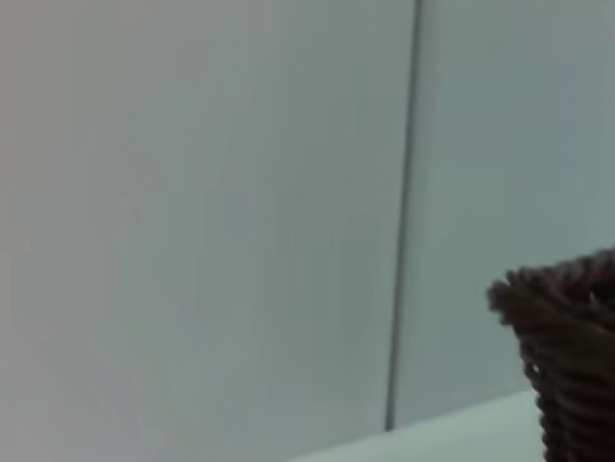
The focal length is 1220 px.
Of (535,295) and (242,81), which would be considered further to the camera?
(242,81)

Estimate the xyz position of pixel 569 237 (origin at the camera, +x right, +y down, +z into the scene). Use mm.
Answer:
(113, 3, 527)

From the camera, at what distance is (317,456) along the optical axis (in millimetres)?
462

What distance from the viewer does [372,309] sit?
462 mm

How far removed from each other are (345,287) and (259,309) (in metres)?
0.040

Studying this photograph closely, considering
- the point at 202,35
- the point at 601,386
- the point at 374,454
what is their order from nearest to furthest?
the point at 601,386, the point at 202,35, the point at 374,454

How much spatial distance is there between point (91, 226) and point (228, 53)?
0.230 ft

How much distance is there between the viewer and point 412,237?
46.7 cm

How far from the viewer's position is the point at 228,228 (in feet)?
1.342

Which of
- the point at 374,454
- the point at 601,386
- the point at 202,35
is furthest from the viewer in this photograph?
the point at 374,454

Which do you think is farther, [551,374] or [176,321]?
[176,321]

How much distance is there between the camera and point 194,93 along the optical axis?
1.275ft

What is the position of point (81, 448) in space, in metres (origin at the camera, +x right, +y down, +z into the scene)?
(-0.072, 0.070, 0.393)

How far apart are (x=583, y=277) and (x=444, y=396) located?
0.175 metres

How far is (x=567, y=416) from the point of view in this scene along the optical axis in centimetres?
30.8

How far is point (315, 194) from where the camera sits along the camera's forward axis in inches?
16.92

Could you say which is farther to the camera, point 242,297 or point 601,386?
point 242,297

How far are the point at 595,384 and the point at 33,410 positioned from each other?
0.177 metres

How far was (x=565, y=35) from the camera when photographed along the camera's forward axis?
0.491 m

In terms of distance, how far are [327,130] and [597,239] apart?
0.172 m

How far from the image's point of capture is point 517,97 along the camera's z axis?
0.483 m

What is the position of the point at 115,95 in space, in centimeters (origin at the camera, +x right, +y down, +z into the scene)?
(-5.7, -4.0, 37.1)

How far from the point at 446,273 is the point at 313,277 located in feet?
0.228
